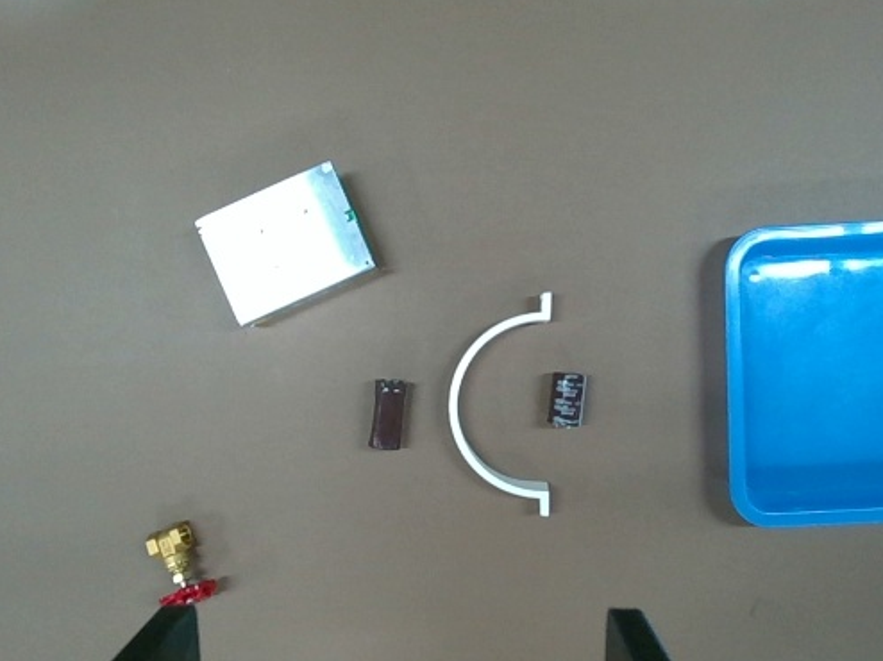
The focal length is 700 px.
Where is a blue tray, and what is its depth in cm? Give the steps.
Pixel: (871, 327)
Edge pixels: (867, 222), (874, 520)
Size in the image = √((874 − 867)² + (520 − 222)²) = 298 px
True size ≈ 26.0 cm
Distance from the camera = focal length × true size ÷ size in the image = 700 × 26.0 ÷ 298 = 61.1 cm
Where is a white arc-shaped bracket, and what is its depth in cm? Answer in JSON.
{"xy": [524, 488], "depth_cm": 62.3}
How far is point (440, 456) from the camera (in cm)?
64.6
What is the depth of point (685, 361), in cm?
63.3
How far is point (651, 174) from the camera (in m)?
0.623
